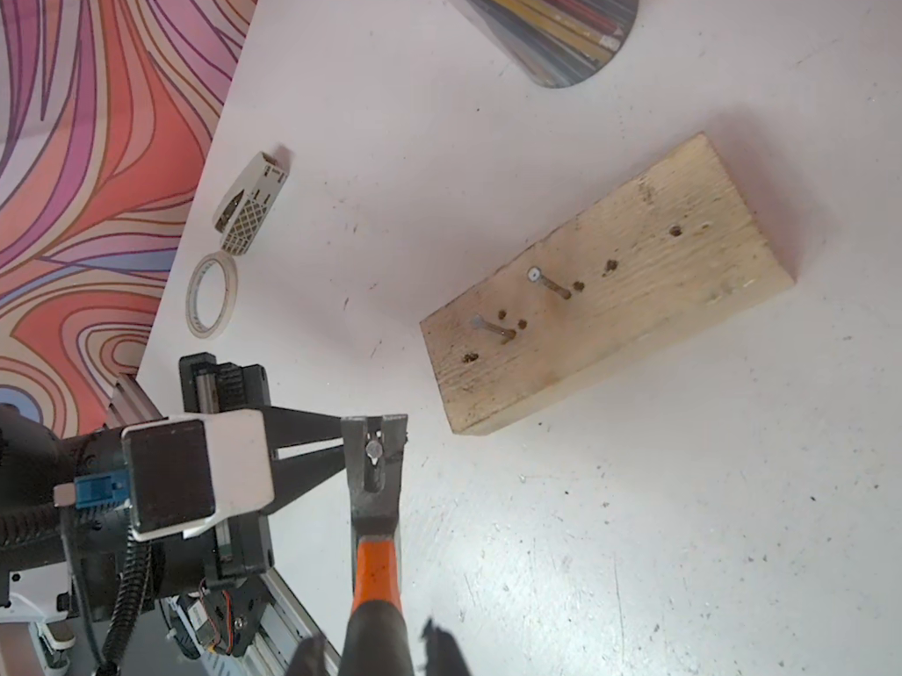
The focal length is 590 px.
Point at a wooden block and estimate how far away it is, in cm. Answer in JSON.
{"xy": [665, 259], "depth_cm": 31.4}
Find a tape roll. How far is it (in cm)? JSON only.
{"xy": [220, 259], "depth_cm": 68.1}
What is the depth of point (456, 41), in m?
0.488
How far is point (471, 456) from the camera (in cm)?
42.3
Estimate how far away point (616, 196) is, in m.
0.337
